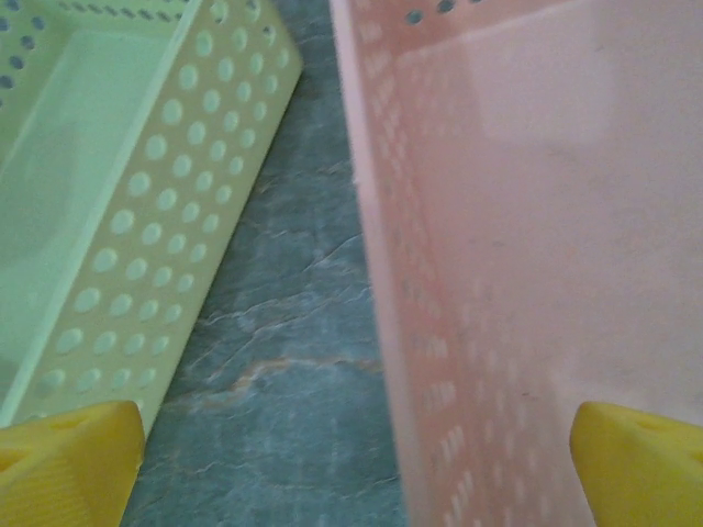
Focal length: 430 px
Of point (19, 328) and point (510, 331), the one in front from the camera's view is point (510, 331).
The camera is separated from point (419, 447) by 3.7 in.
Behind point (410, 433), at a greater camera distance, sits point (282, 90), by 4.9 in.
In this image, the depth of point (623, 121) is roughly 6.9 in.
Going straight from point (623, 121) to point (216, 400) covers 8.5 in.
